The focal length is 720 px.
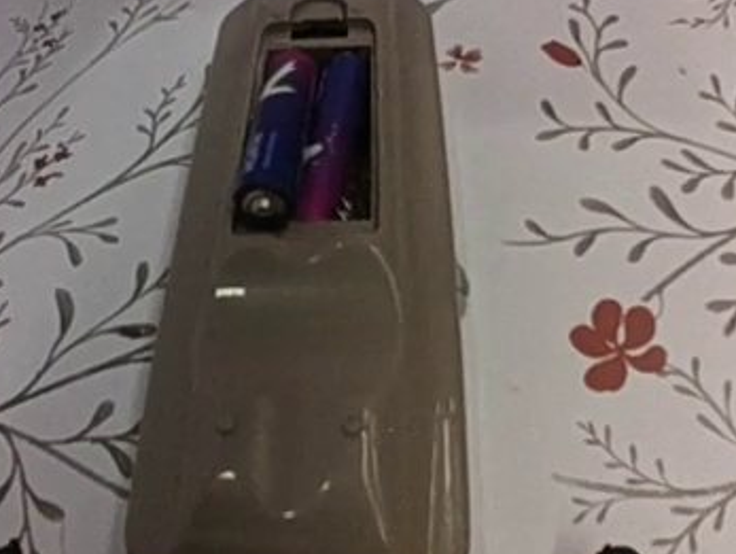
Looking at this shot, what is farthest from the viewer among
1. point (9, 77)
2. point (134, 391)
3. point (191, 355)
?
point (9, 77)

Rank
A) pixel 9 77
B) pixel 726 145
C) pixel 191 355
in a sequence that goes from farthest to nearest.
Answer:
pixel 9 77, pixel 726 145, pixel 191 355

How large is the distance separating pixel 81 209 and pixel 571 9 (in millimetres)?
134

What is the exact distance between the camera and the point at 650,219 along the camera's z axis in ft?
0.462

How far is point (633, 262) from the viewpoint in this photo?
0.445 feet

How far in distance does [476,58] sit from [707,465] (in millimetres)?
107

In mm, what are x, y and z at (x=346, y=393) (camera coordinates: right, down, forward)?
(-3, 16, 99)

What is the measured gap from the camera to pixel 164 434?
9.9 centimetres

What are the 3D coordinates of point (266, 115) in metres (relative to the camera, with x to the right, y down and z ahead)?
(-0.018, -0.028, 0.124)

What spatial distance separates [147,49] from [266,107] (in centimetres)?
7.1

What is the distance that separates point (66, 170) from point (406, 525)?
0.113 m

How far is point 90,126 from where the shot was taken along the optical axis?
16.3 cm

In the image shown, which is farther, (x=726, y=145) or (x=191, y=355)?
(x=726, y=145)

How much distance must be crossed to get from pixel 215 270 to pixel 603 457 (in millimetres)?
71

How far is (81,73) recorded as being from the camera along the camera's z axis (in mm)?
174

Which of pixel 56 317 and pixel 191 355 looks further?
pixel 56 317

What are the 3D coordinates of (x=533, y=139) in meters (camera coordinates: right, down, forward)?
(0.036, -0.030, 0.154)

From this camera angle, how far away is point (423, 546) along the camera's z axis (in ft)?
0.298

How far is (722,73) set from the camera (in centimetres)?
16.5

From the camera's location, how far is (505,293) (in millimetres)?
133

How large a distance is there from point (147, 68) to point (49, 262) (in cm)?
6.1

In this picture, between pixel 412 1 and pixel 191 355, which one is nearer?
pixel 191 355

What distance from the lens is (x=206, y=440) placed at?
0.316 feet
